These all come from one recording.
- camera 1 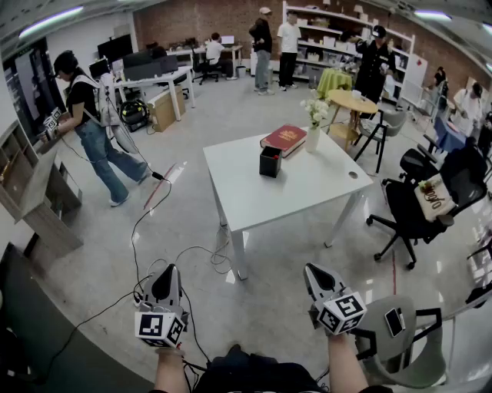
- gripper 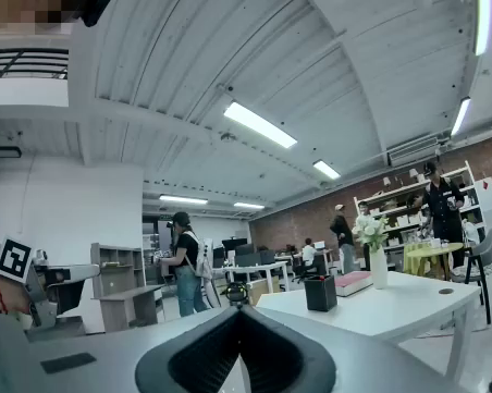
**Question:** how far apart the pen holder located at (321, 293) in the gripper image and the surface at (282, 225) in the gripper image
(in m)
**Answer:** 5.39 metres

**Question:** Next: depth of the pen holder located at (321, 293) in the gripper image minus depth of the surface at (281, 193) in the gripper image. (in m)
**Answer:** -4.97 metres

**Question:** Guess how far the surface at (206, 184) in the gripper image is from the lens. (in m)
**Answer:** 4.12 metres

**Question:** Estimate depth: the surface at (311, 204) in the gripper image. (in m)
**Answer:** 5.26 metres

